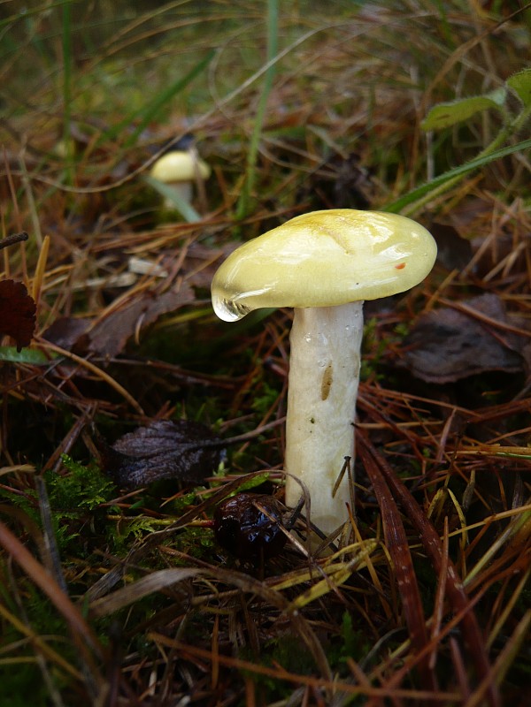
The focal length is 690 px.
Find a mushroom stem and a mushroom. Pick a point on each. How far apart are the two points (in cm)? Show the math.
Mushroom stem: at (322, 407), depth ≈ 13.8 cm
Mushroom: at (323, 328), depth ≈ 13.3 cm
Offset in the image plane ≈ 1.6 cm
Depth offset = 13.8 - 13.3 = 0.5 cm
Distance = √(offset in the image plane² + depth offset²) = √(1.6² + 0.5²) = 1.7 cm
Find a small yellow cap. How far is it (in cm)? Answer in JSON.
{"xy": [180, 167], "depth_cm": 26.0}
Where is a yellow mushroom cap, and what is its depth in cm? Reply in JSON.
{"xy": [325, 262], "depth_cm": 11.6}
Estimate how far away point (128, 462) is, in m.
0.15
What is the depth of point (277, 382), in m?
0.18
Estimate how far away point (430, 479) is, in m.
0.15
